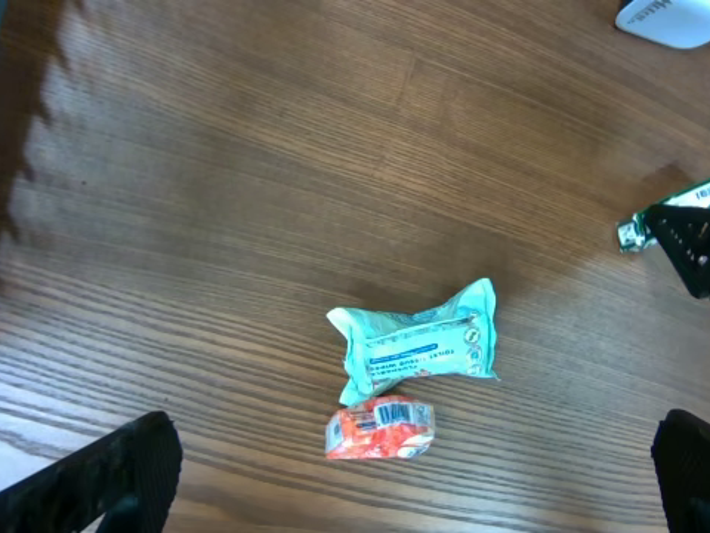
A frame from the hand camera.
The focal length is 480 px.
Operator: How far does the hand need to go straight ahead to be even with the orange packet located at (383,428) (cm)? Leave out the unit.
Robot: 17.7
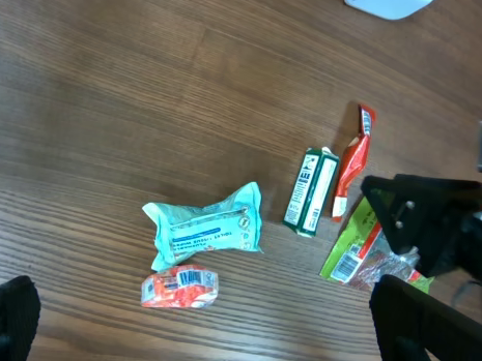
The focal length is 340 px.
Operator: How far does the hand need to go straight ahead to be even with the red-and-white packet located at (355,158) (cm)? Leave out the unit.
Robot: 29.7
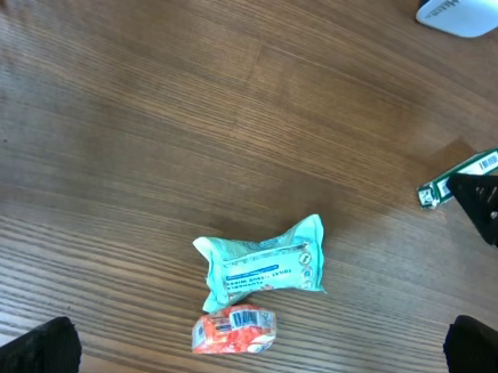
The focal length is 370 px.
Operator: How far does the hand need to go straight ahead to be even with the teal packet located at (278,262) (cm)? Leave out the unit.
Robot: 20.8
